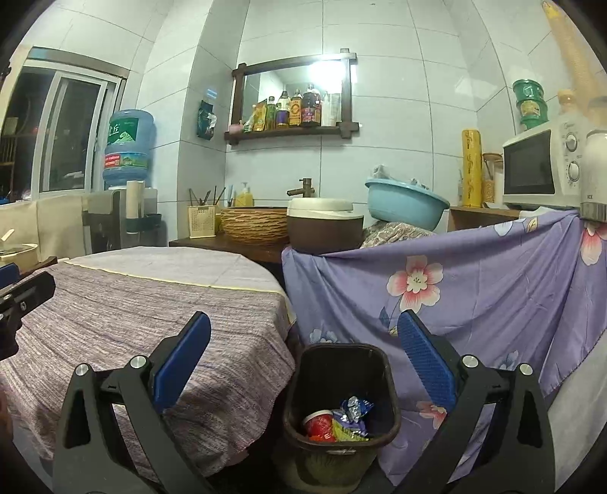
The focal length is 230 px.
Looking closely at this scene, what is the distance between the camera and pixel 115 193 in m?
0.758

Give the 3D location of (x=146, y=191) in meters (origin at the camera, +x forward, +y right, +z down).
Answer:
(0.945, -0.779, -0.270)

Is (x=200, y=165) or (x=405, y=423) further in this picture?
(x=200, y=165)

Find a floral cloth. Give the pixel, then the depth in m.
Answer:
(474, 288), 0.424 m

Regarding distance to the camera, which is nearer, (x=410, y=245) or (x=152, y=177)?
(x=410, y=245)

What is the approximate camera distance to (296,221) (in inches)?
30.12

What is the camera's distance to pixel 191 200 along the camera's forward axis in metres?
1.077

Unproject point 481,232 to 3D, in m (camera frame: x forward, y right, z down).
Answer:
(0.400, 0.387, -0.030)

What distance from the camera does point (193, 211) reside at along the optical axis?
1.023m

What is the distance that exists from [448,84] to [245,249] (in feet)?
4.505

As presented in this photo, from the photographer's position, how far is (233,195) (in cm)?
129.8

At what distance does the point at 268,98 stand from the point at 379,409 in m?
1.408

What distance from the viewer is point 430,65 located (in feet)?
2.897

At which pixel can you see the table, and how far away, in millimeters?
(151, 304), 355 millimeters

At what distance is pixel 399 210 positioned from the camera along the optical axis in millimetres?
754

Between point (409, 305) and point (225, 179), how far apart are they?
1.216 meters

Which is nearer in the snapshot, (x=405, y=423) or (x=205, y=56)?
(x=405, y=423)

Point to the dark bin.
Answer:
(341, 441)

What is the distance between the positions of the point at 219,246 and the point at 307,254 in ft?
1.183

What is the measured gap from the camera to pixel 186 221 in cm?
105.5
